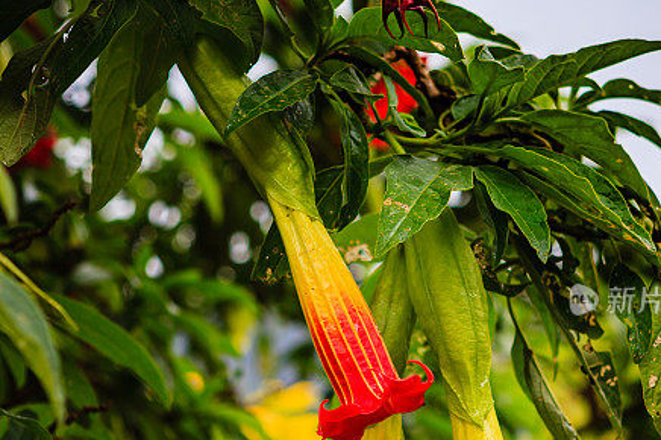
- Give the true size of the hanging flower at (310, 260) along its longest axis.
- 7.5 in or so.
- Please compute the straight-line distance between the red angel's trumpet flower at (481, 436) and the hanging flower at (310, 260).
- Approximately 4.7 in.
